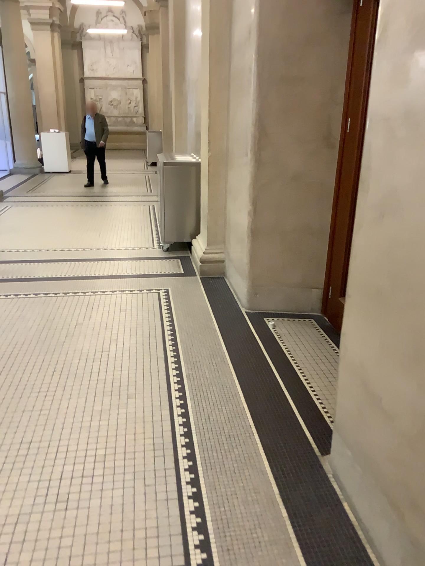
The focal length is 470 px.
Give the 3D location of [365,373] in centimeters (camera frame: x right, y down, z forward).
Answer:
(56, 34, 172)

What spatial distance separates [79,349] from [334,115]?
2.37 meters

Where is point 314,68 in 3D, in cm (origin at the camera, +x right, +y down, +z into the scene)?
(68, -144, 318)

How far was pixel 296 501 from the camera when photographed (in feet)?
6.31

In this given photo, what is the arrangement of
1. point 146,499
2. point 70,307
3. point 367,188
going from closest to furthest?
1. point 367,188
2. point 146,499
3. point 70,307

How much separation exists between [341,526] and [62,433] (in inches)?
52.8

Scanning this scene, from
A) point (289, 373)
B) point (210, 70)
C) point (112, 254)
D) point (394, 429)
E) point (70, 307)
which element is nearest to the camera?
point (394, 429)

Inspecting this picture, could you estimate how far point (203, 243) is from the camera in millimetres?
4746

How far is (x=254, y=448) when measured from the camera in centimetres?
223

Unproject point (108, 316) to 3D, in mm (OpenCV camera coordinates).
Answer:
(-809, 269, 3629)

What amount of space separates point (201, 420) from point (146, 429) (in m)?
0.29

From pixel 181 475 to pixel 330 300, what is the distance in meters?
1.95

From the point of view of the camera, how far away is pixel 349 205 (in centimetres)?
310

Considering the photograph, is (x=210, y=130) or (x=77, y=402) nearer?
(x=77, y=402)

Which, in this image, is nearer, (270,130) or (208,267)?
(270,130)

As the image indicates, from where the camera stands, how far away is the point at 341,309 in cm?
348

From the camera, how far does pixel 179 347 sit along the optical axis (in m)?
3.17

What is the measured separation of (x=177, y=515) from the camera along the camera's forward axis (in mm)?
1850

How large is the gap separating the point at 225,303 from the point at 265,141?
134 centimetres

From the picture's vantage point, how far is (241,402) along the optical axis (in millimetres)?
2596

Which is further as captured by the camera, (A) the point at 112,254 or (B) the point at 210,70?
(A) the point at 112,254

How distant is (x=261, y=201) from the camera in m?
3.49

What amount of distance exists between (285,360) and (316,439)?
2.68 ft
